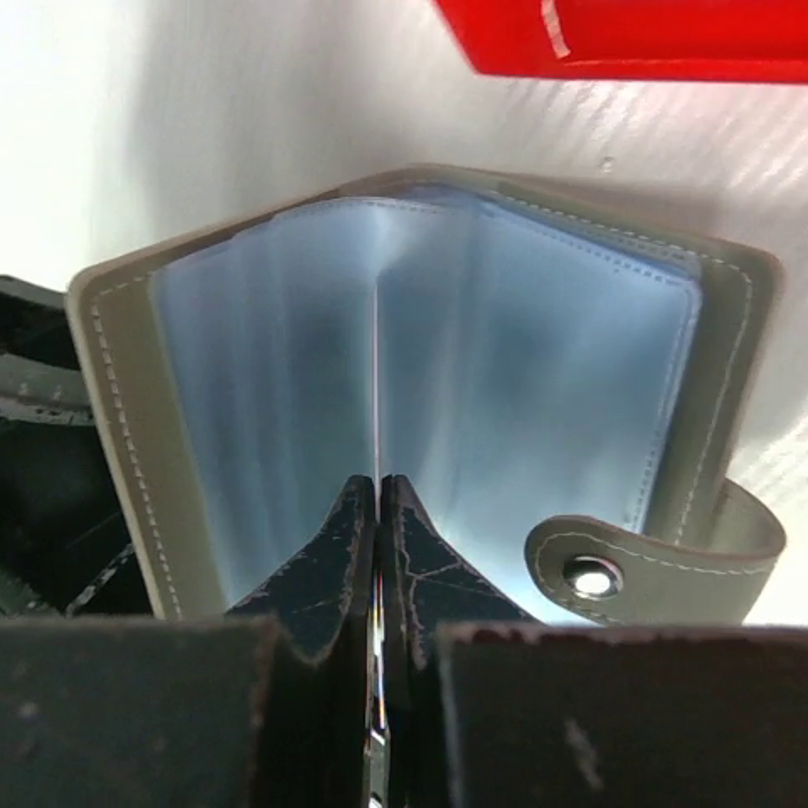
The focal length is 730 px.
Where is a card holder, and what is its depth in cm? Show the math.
Position in the image: (167, 404)
Edges: (93, 394), (743, 394)
Span in pixels = 743 − 93 = 650 px
Actual span ≈ 11.6 cm
Distance from the camera = focal length × actual span / span in pixels = 730 × 11.6 / 650 = 13.0 cm
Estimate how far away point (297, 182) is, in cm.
17.7
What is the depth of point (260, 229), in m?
0.131
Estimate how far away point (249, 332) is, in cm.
13.7
